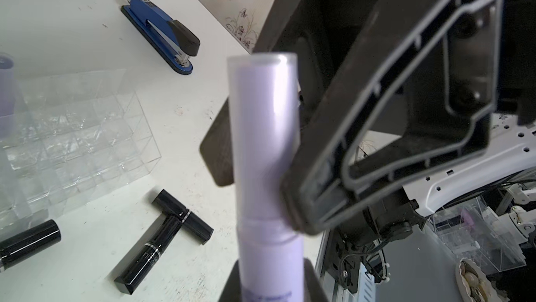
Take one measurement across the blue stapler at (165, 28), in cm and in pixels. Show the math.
True size ≈ 6.1 cm
Opposite edges: (150, 44), (174, 19)
Size in pixels = √((174 - 150)² + (44 - 19)²) = 35 px
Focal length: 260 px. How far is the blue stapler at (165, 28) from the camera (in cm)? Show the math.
Depth = focal length × true size / size in pixels = 260 × 6.1 / 35 = 45.3 cm
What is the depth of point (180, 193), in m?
0.34
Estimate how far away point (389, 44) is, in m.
0.07
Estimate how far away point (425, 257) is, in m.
0.66
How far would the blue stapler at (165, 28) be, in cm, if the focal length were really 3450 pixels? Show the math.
Depth = focal length × true size / size in pixels = 3450 × 6.1 / 35 = 601.3 cm
